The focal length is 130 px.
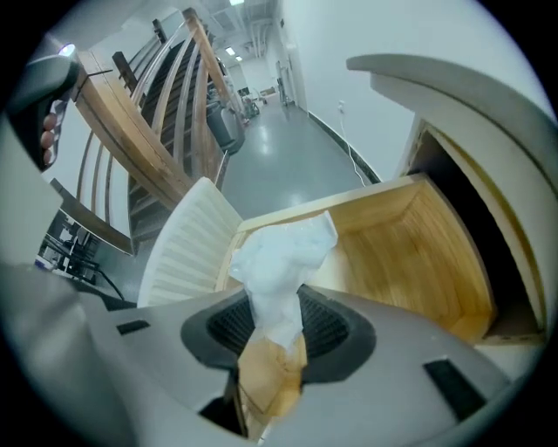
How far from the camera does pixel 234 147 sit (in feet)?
4.971

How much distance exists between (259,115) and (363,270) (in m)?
3.250

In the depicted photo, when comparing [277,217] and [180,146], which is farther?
[180,146]

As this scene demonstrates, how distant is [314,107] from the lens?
1479 millimetres

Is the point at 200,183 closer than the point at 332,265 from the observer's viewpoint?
Yes

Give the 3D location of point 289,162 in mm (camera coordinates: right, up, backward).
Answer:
(93, 573, -1224)

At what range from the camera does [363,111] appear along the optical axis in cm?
67.3

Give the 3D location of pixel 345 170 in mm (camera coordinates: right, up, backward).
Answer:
(555, 430, -1013)

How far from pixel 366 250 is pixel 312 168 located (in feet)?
3.491

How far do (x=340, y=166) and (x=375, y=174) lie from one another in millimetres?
323

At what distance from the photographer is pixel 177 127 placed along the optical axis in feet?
2.000

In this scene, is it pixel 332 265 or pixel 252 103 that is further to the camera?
pixel 252 103

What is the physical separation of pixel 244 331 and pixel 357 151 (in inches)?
50.78

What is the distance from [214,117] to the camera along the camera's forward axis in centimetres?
113.8

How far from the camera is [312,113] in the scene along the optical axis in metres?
1.626

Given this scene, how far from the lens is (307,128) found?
1562 mm

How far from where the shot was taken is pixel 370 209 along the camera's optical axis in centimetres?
16.3
